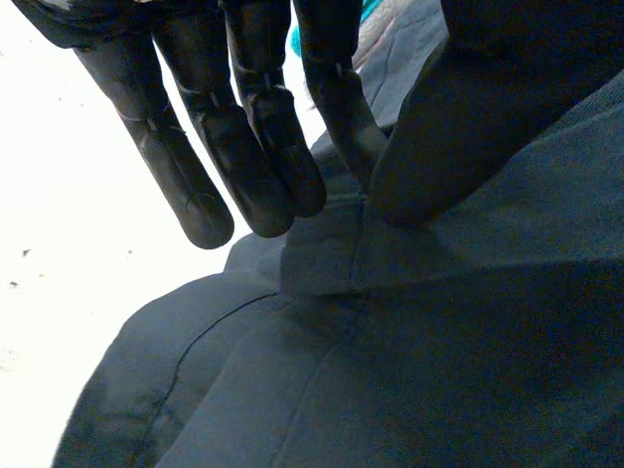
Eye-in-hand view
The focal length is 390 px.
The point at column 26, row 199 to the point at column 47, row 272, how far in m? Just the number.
0.097
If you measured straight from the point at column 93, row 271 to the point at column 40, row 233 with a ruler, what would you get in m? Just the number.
0.076
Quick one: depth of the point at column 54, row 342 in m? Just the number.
0.440
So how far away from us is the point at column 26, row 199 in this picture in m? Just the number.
0.477
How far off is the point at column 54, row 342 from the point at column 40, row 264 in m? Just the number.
0.094
